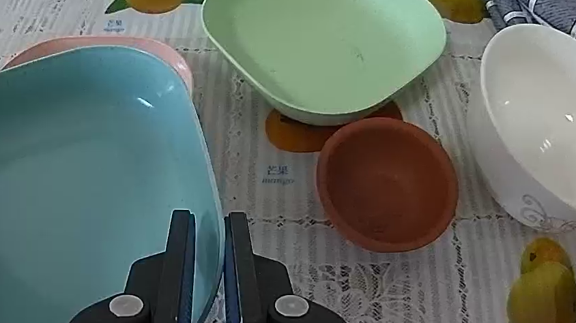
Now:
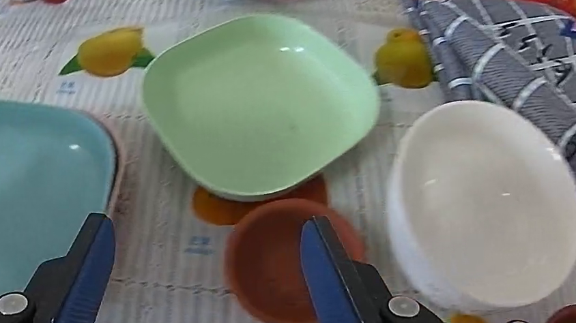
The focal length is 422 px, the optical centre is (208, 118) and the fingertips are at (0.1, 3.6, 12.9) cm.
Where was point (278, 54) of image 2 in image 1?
out of view
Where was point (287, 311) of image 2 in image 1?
[380, 235]
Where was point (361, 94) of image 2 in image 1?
[425, 22]
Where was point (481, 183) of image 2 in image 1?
[553, 105]
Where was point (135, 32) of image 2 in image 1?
out of view
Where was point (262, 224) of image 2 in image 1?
[349, 144]
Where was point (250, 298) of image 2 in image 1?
[347, 221]
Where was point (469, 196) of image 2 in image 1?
[544, 117]
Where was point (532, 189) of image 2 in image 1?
out of view
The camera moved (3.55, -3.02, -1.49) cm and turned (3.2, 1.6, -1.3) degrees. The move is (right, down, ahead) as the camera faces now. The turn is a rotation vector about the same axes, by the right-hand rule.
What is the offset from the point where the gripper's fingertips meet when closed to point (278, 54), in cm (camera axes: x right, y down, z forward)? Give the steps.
Same point in image 1: out of view, so can't triangulate
Depth: about 32.7 cm
Right of the camera = (x - centre x) * depth / focal length = (278 - 208) * 32.7 / 422 = 5.4 cm
Down from the camera = (y - centre y) * depth / focal length = (54 - 118) * 32.7 / 422 = -5.0 cm
From the fingertips = (right, down, depth) - fingertips = (5.4, -5.0, 32.7) - (0.1, 3.6, 12.9) = (5.3, -8.6, 19.8) cm
Between the fingers? no
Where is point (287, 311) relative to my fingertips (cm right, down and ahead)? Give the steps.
Same point in image 1: (380, 235)
Lens distortion: too large to triangulate
Depth: about 18.9 cm
Right of the camera: about 3.9 cm
Down from the camera: about 9.5 cm
From the fingertips = (right, down, depth) - fingertips = (3.9, 9.5, 18.9) - (0.1, 3.6, 12.9) = (3.8, 5.9, 6.0) cm
Between the fingers? no
